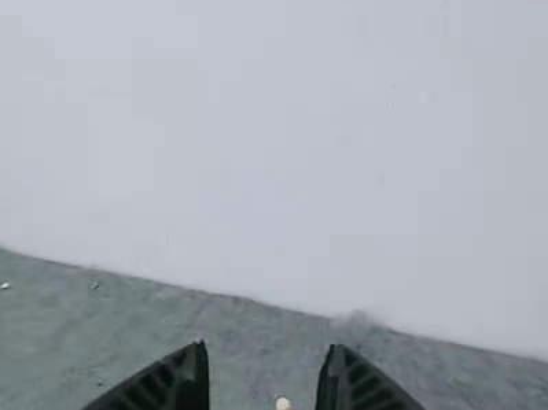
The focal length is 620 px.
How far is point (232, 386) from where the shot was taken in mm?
422

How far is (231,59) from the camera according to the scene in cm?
41.9

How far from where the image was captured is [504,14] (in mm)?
336

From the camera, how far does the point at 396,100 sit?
38.9 cm

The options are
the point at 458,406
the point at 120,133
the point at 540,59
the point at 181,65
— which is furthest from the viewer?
the point at 120,133

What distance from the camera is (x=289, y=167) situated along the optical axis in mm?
451

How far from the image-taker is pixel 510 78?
0.35 metres

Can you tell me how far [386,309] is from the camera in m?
0.49

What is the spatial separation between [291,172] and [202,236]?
0.11 m

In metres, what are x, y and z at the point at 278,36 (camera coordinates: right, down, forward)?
(0.002, -0.106, 0.397)

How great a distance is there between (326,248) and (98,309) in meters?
0.20

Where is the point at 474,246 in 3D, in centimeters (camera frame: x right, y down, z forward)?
(13.7, 2.8, 42.8)

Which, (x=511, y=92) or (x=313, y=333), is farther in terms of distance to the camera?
(x=313, y=333)

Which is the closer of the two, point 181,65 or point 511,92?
point 511,92

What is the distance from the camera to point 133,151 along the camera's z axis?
499mm

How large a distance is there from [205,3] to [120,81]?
0.10 m

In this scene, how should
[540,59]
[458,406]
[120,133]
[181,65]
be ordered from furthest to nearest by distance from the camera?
[120,133]
[181,65]
[458,406]
[540,59]

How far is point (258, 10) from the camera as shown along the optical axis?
391mm

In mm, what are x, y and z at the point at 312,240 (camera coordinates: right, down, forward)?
(30, 28, 481)

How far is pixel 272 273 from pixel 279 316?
0.172 feet

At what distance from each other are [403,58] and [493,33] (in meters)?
0.05

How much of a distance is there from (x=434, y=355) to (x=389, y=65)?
0.20 m

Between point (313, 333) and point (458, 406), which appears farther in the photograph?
point (313, 333)
